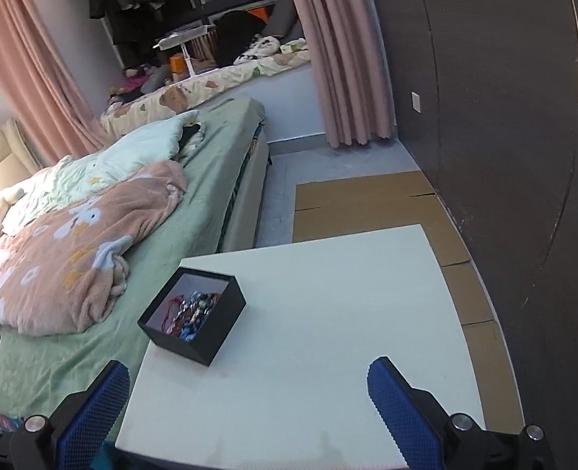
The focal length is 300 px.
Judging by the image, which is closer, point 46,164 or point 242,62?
point 242,62

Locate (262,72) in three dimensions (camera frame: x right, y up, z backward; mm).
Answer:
(-127, 997, -1657)

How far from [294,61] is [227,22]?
2.205 ft

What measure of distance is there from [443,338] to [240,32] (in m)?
2.232

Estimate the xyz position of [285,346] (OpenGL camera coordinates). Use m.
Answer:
(-0.002, -0.143, -0.371)

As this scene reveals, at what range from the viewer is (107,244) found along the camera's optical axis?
1.872 feet

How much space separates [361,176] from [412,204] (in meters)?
0.368

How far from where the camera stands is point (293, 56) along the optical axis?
1.592m

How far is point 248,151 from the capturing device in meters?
1.355

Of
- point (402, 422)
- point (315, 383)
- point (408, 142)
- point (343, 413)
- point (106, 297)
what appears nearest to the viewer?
point (402, 422)

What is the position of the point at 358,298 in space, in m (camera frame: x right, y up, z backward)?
(0.099, -0.086, -0.408)

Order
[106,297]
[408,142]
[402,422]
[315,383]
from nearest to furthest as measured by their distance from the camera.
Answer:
[402,422]
[315,383]
[106,297]
[408,142]

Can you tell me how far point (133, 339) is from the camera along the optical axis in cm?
43.2

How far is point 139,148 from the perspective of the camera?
1.000 meters

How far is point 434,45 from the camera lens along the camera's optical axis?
0.881 metres

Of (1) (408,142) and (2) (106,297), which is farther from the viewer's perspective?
(1) (408,142)

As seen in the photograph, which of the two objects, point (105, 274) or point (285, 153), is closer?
point (105, 274)

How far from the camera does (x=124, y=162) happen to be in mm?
973

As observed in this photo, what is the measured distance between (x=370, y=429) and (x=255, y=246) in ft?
3.511

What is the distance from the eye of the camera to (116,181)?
960 mm

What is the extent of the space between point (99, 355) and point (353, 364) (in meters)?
0.410

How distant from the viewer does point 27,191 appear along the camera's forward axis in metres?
1.212

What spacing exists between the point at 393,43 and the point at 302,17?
19.42 inches
